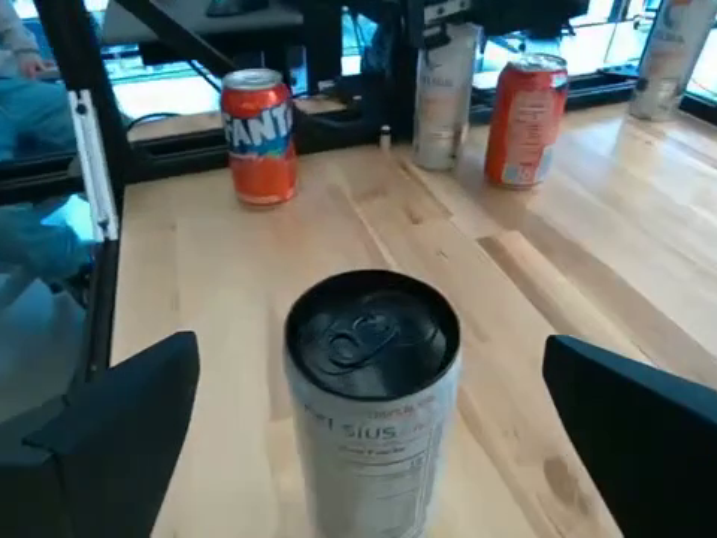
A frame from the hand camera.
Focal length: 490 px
How far does pixel [537, 245] lie from the point of view of this shot? Answer: Around 44.3 cm.
How far does pixel [63, 480] lie from the point of view of this shot? Answer: Around 5.9 cm.
How far does pixel [144, 159] lie from the point of view of this shot? Answer: Around 54.2 cm.
How far does pixel [496, 35] lie from the point of view of this shot? Answer: Around 40.9 cm.
How far does pixel [97, 316] lie from the point of view of this shot? Answer: Around 37.6 cm.
How far does pixel [335, 461] lie from the point of view of this shot? Answer: Around 15.2 cm.
